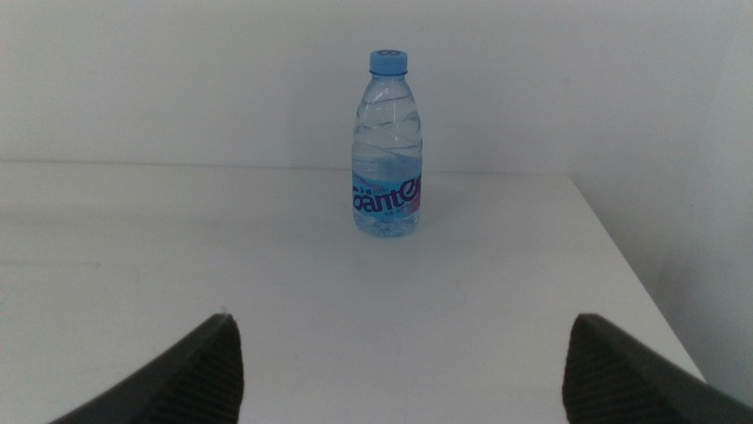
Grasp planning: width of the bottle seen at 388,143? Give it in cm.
roughly 6.3 cm

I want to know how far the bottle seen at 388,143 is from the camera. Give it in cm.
roughly 47.4 cm

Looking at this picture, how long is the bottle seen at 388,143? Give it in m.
roughly 0.169 m

